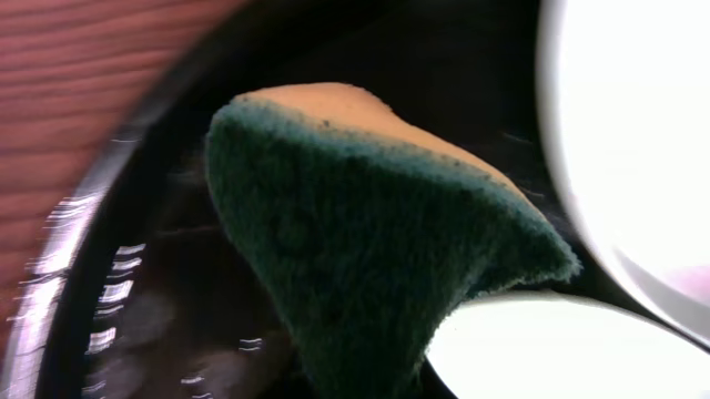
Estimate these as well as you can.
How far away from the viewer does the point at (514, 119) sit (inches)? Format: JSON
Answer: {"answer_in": 4.5}
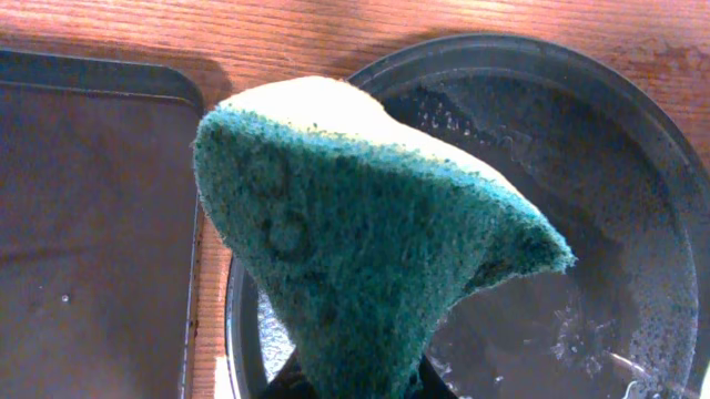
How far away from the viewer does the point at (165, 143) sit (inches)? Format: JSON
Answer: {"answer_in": 8.6}
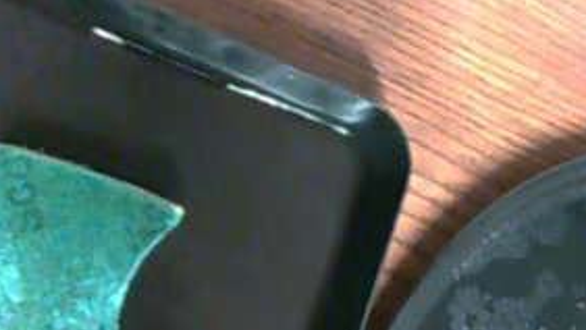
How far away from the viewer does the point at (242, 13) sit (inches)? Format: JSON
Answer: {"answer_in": 11.6}
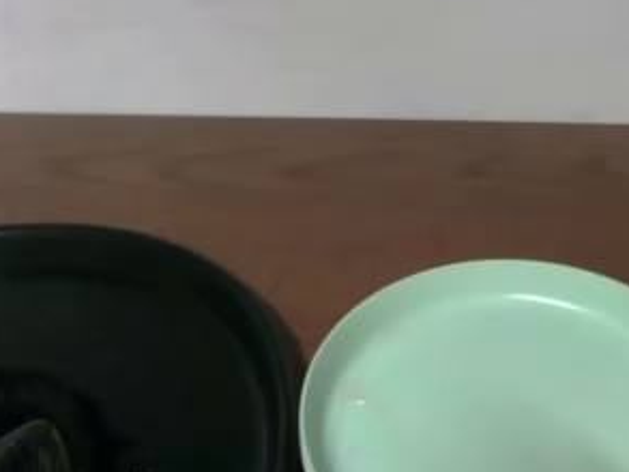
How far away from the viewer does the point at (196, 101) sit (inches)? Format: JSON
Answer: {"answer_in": 25.5}
